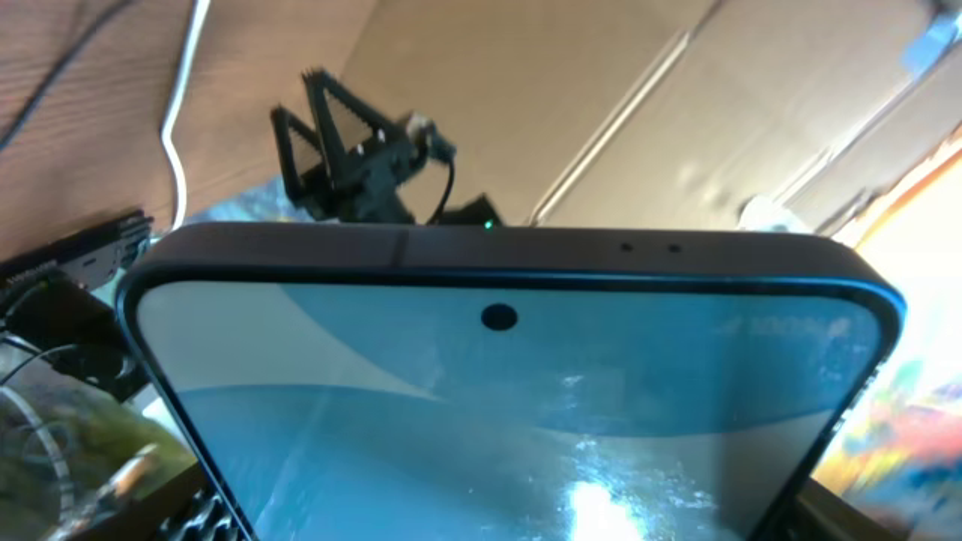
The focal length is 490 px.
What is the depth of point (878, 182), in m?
0.793
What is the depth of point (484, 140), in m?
0.871
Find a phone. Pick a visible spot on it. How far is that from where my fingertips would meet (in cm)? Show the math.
Where the fingertips would meet: pixel (477, 444), depth ~ 9.5 cm
Phone: pixel (432, 382), depth ~ 5.5 cm
Forward = object depth - fingertip depth = 5.5 - 9.5 = -4.0 cm
Right of the fingertips ~ -0.5 cm
Down from the fingertips ~ -2.1 cm
Distance = sqrt(forward**2 + right**2 + down**2) = sqrt((-4.0)**2 + (-0.5)**2 + (-2.1)**2) = 4.5 cm
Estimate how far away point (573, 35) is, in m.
0.770
